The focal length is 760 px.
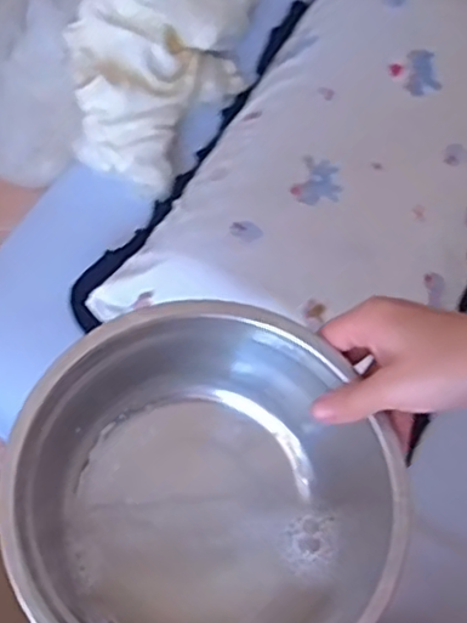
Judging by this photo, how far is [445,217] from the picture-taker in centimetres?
100.0

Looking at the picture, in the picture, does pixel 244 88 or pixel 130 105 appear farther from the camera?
pixel 244 88

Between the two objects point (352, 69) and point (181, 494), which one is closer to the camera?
point (181, 494)

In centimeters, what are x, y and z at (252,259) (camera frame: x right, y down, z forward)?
(2.1, -5.7, 91.3)

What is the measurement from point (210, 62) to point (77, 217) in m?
0.331

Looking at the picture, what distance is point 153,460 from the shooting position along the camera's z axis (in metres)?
0.479

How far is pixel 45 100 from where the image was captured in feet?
3.676

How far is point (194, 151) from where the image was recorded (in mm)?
1112

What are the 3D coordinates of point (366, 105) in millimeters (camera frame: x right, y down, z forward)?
(168, -258, 1064)

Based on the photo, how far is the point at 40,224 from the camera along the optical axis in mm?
953

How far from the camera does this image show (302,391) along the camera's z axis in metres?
0.464

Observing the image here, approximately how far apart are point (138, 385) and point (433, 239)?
0.603 meters

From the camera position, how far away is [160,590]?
43.9 centimetres

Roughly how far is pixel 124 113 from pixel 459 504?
633 millimetres

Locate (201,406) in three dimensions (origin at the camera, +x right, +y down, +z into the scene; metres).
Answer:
(-0.021, 0.063, 0.495)

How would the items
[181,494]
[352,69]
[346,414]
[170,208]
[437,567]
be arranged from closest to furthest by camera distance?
1. [346,414]
2. [181,494]
3. [437,567]
4. [170,208]
5. [352,69]

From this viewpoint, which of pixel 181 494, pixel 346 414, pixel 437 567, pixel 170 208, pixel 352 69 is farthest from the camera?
pixel 352 69

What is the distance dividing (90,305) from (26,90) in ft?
1.189

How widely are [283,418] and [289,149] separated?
58.4 centimetres

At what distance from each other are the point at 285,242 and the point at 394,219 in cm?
14.1

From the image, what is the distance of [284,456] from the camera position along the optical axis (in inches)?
19.31

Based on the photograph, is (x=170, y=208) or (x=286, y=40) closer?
(x=170, y=208)

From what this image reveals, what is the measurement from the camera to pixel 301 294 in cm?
90.1
